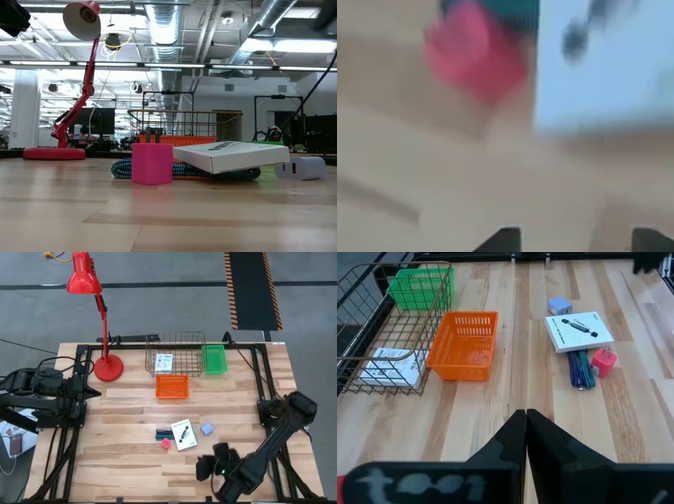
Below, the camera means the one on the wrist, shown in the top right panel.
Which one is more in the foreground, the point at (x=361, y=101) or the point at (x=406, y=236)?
point at (x=406, y=236)
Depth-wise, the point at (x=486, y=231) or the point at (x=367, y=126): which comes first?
point at (x=486, y=231)
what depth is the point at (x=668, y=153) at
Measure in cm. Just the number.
22.3
